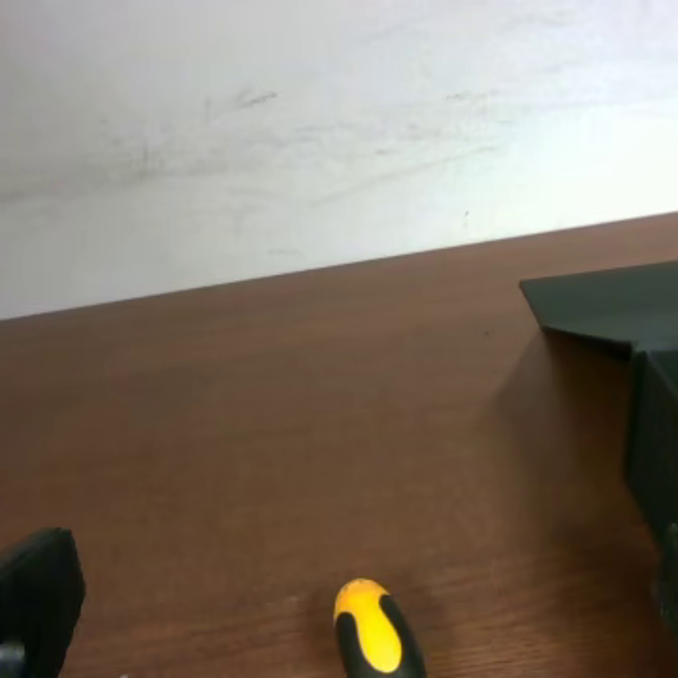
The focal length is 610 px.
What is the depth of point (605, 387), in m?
0.401
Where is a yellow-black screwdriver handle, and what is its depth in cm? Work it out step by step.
Pixel: (377, 646)
Opposite edges: (337, 641), (405, 624)
Size in pixels = √((405 - 337)² + (641 - 624)²) = 70 px
Actual size ≈ 2.8 cm
Depth = focal length · actual size / size in pixels = 610 · 2.8 / 70 = 24.4 cm
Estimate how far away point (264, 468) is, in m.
0.377
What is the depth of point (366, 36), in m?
0.533
